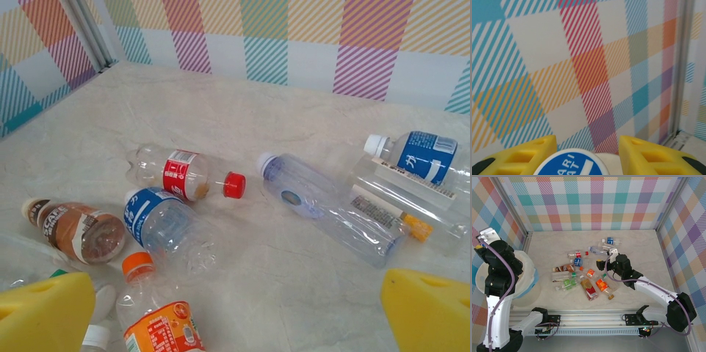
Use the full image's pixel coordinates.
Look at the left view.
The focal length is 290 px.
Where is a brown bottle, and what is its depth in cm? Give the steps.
Position in the image: (77, 231)
Edges: (63, 253), (81, 204)
Size in pixels = sqrt((81 - 63)^2 + (253 - 204)^2) = 52 px
Physical size ≈ 5.6 cm
Distance = focal length * physical size / size in pixels = 290 * 5.6 / 52 = 31.2 cm
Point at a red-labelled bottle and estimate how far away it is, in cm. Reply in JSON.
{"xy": [184, 175], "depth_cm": 34.3}
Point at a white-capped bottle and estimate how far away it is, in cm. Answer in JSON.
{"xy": [423, 156], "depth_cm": 31.1}
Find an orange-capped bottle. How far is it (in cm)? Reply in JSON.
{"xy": [158, 326], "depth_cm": 23.0}
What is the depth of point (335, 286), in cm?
28.6
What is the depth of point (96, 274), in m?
0.33
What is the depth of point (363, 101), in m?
0.48
